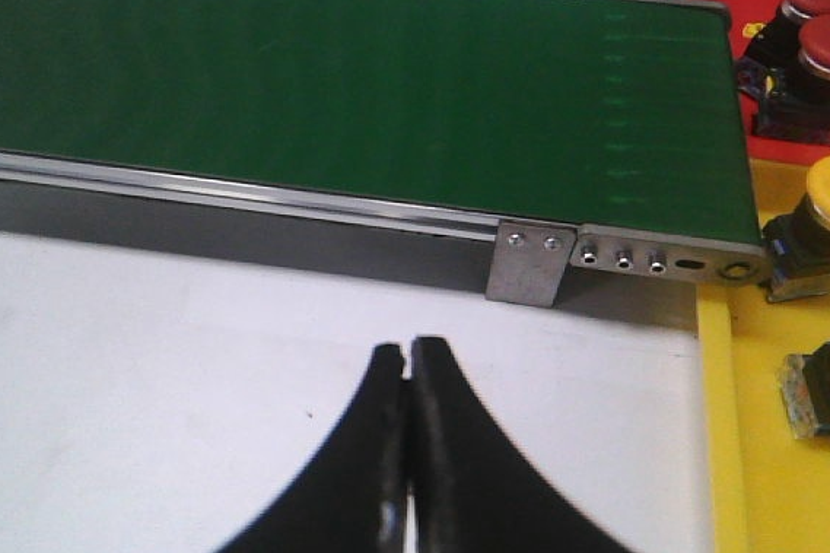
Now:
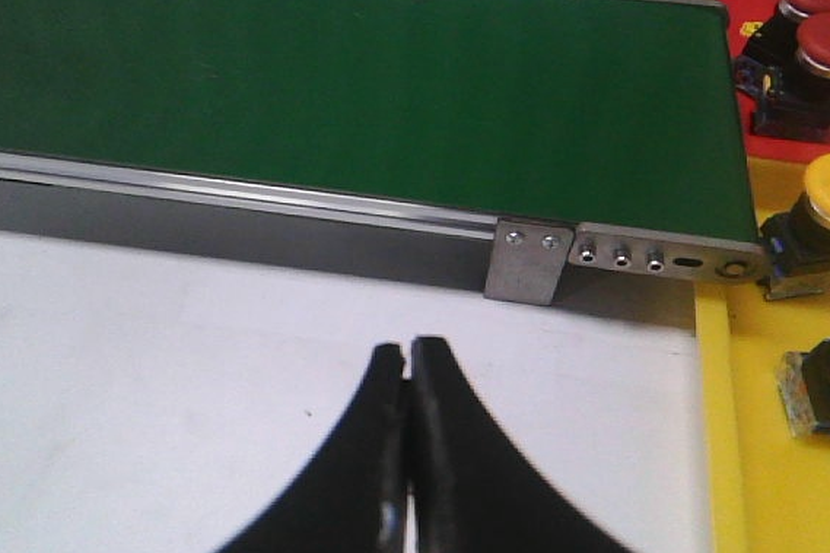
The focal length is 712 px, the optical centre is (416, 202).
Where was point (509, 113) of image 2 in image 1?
[510, 113]
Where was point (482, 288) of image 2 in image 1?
[483, 289]
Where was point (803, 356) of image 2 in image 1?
[805, 358]
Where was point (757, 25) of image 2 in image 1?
[759, 27]
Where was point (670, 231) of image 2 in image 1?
[671, 233]
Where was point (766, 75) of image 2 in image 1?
[768, 76]
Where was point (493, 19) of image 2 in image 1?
[494, 20]
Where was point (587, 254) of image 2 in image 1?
[589, 256]
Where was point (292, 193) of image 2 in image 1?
[291, 194]
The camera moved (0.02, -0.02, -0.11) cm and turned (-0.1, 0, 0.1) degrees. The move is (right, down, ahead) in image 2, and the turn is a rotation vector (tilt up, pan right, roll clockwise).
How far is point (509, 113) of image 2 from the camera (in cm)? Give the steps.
Match in image 1: (510, 113)
Lens distortion: small
Without the rotation = (510, 113) rotated by (0.1, 0, -0.1) degrees = (510, 112)
Parallax in x = 510 − 509 = 1 px, too small to triangulate
Depth ≈ 33.8 cm
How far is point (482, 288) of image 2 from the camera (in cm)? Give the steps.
Match in image 1: (483, 289)
Lens distortion: small
Without the rotation = (483, 289) rotated by (0.1, 0, -0.1) degrees = (483, 288)
Parallax in x = 483 − 482 = 1 px, too small to triangulate
Depth ≈ 36.3 cm
